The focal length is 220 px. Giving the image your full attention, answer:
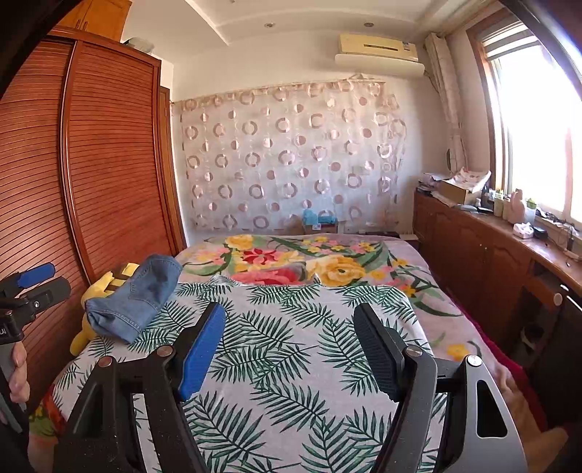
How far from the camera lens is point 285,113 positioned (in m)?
1.33

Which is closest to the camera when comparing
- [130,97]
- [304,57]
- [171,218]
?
[130,97]

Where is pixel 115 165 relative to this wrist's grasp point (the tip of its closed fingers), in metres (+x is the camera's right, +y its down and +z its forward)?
(-0.659, -0.358, 0.497)

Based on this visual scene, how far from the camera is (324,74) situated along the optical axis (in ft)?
4.09

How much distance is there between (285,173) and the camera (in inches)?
58.60

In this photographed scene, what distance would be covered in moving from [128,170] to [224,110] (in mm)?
909

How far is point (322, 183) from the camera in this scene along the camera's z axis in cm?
151.2

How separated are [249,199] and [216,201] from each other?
0.809 feet

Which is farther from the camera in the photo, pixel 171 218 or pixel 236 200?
pixel 236 200

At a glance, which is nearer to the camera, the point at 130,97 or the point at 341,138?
the point at 130,97

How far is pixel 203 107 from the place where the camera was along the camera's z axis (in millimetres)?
1286

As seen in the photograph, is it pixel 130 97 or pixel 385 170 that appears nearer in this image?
pixel 130 97

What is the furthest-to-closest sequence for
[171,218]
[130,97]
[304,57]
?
[304,57] → [171,218] → [130,97]

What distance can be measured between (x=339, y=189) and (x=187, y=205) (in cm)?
111.3

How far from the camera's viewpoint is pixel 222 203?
1.56 metres

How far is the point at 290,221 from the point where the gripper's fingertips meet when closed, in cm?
150.2

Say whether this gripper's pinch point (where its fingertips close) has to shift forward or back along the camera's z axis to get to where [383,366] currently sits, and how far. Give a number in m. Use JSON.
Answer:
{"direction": "back", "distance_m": 0.047}

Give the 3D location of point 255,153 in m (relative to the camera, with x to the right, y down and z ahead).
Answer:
(-0.225, -0.663, 1.435)

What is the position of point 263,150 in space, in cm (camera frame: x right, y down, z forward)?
(-16.4, -67.8, 142.9)

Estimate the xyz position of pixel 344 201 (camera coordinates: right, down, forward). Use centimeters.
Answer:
(40.6, -34.9, 155.5)

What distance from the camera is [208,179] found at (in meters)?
1.49

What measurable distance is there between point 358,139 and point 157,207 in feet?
4.39

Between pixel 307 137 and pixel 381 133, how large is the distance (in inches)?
21.66

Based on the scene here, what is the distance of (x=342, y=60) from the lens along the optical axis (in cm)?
118.9

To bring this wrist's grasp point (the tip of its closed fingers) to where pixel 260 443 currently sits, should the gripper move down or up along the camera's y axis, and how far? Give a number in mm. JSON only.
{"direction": "down", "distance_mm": 166}

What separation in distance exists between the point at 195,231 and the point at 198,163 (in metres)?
0.52

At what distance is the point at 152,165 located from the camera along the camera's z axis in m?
0.85
